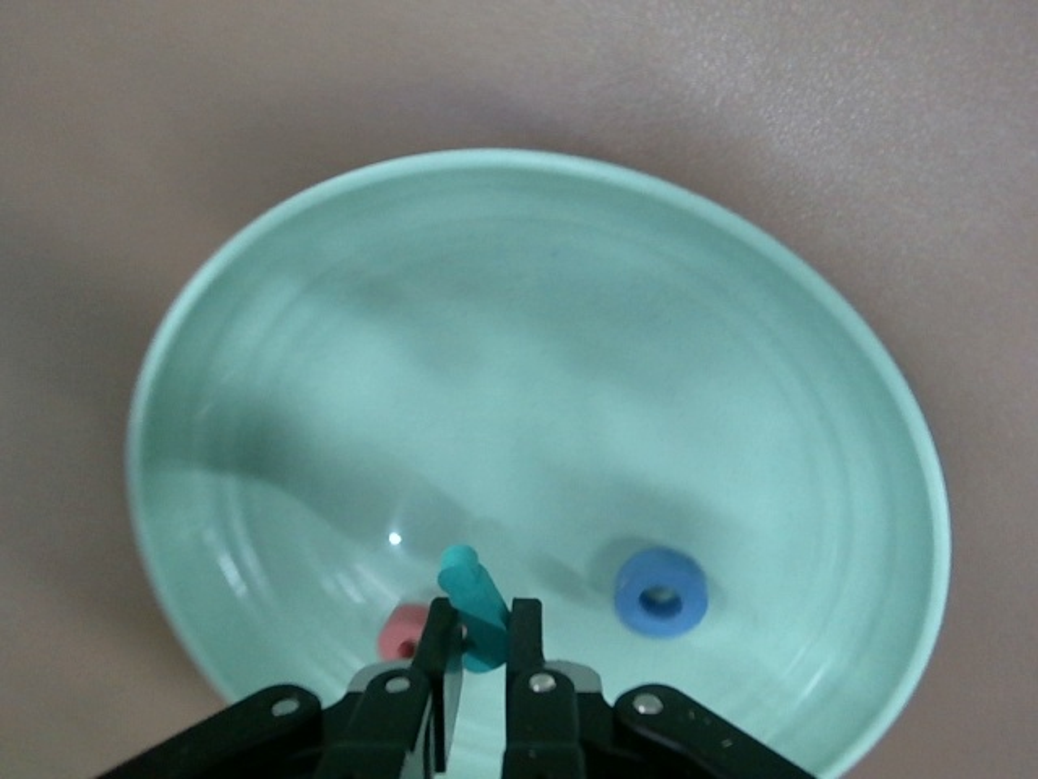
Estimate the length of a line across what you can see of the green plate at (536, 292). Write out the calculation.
True size ≈ 18.3 cm
Opposite edges: (134, 393), (946, 500)
Apparent size = sqrt((946 - 134)^2 + (500 - 393)^2) = 819 px
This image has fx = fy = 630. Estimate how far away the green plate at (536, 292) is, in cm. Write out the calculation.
Distance = focal length * true size / apparent size = 630 * 18.3 / 819 = 14.1 cm
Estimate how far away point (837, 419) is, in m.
0.141
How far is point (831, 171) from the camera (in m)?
0.133
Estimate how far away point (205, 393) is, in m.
0.156
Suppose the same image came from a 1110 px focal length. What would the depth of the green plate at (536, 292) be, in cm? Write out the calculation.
Distance = focal length * true size / apparent size = 1110 * 18.3 / 819 = 24.8 cm
